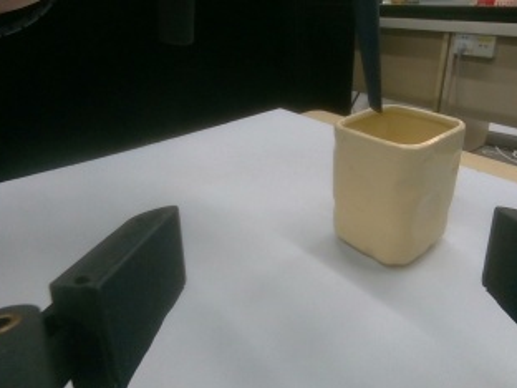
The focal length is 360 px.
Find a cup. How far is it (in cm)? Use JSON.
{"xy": [396, 181], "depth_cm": 25.4}
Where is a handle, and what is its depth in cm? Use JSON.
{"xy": [368, 50], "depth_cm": 23.1}
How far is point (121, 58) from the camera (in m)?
0.762
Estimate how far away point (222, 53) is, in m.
0.941
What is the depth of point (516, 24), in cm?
133.8
